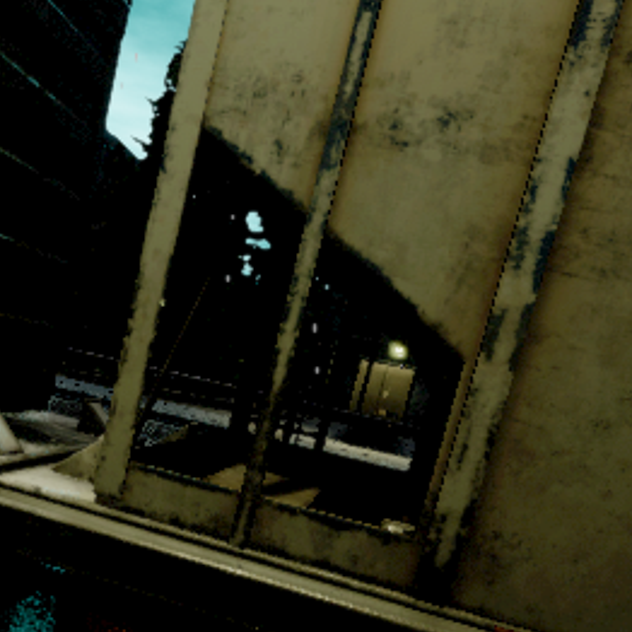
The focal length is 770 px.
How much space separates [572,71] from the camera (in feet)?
10.7

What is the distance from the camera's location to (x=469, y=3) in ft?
11.2

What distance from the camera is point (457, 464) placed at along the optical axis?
315 centimetres

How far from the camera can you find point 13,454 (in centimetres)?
401

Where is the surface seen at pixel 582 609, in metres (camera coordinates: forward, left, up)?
(3.12, -1.00, -1.15)

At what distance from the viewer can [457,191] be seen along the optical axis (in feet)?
10.9

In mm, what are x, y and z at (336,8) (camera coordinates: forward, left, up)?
(3457, -29, 1172)

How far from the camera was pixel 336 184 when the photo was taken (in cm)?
338

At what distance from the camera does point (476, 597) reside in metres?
3.16

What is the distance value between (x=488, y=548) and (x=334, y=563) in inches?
23.6

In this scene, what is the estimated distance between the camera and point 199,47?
3487 millimetres

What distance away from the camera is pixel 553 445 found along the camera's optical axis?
3.20 metres

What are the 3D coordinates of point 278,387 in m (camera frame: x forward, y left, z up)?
(3.28, 0.17, -0.31)

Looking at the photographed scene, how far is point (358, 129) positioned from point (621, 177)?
0.96 m
